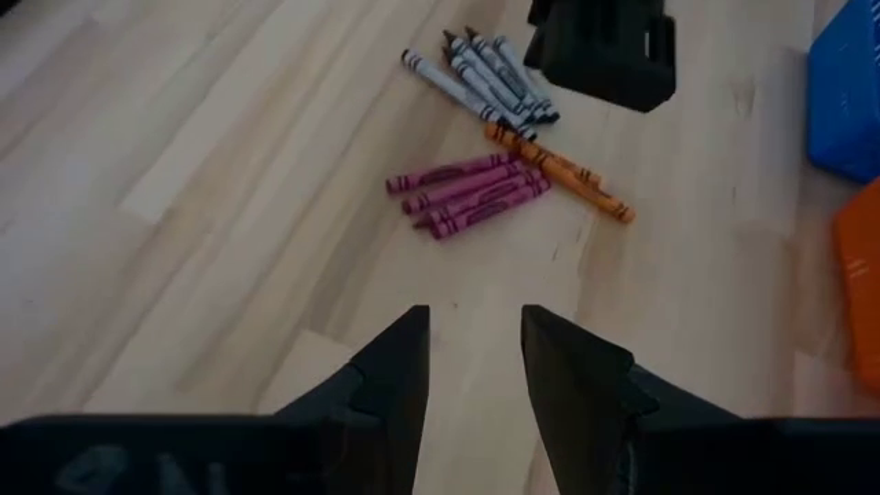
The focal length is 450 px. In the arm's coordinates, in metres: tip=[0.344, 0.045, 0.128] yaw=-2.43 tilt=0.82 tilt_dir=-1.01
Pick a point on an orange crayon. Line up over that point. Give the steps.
Orange crayon: pixel (542, 158)
Spot straight below the gripper: (423, 401)
Gap right in the picture: about 0.070 m
Gap up in the picture: about 0.143 m
Picture right, in the arm's axes = (cos(yaw), sin(yaw)) = (cos(-2.43), sin(-2.43)) = (-0.757, -0.653)
Picture up, in the arm's axes = (-sin(yaw), cos(yaw)) = (0.653, -0.757)
Move = gap right * picture right + gap up * picture up = 0.070 * (-0.757, -0.653) + 0.143 * (0.653, -0.757) = (0.040, -0.154) m
New position = tip + move = (0.344, 0.045) + (0.040, -0.154) = (0.384, -0.109) m
Distance to move = sqrt(0.040^2 + (-0.154)^2) = 0.159 m
Lined up before moving (within 0.02 m)? 0.159 >= 0.02, so no
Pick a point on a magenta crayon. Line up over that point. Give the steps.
Magenta crayon: pixel (442, 173)
Spot straight below the gripper: (423, 401)
Gap right in the picture: about 0.007 m
Gap up in the picture: about 0.130 m
Picture right, in the arm's axes = (cos(yaw), sin(yaw)) = (cos(-2.43), sin(-2.43)) = (-0.757, -0.653)
Picture up, in the arm's axes = (-sin(yaw), cos(yaw)) = (0.653, -0.757)
Move = gap right * picture right + gap up * picture up = 0.007 * (-0.757, -0.653) + 0.130 * (0.653, -0.757) = (0.080, -0.103) m
New position = tip + move = (0.344, 0.045) + (0.080, -0.103) = (0.424, -0.058) m
Distance to move = sqrt(0.080^2 + (-0.103)^2) = 0.130 m
Lined up before moving (within 0.02 m)? 0.130 >= 0.02, so no
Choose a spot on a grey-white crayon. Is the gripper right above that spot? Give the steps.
Grey-white crayon: pixel (502, 47)
Spot straight below the gripper: (423, 401)
Gap right in the picture: about 0.050 m
Gap up in the picture: about 0.241 m
Picture right, in the arm's axes = (cos(yaw), sin(yaw)) = (cos(-2.43), sin(-2.43)) = (-0.757, -0.653)
Picture up, in the arm's axes = (-sin(yaw), cos(yaw)) = (0.653, -0.757)
Move = gap right * picture right + gap up * picture up = 0.050 * (-0.757, -0.653) + 0.241 * (0.653, -0.757) = (0.120, -0.215) m
New position = tip + move = (0.344, 0.045) + (0.120, -0.215) = (0.464, -0.170) m
Distance to move = sqrt(0.120^2 + (-0.215)^2) = 0.246 m
Lined up (within 0.02 m)? 0.246 >= 0.02, so no
